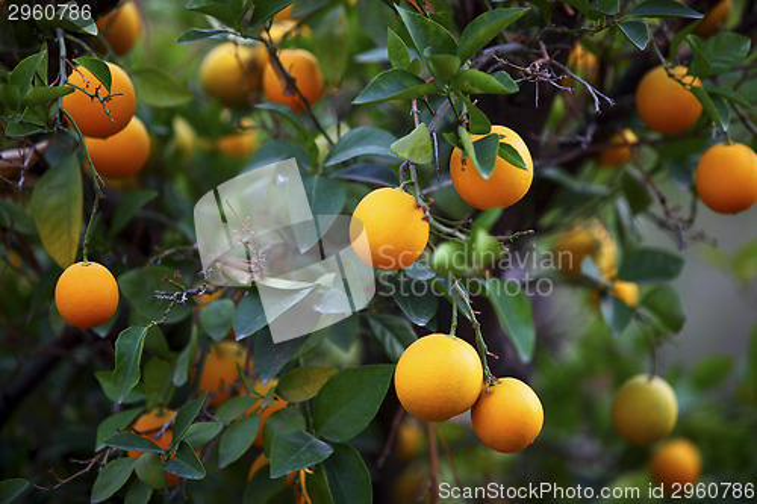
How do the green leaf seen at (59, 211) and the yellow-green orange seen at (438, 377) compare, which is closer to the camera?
The yellow-green orange

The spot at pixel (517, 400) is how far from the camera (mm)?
About 819 mm

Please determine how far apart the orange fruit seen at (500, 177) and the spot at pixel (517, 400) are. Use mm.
About 183 mm

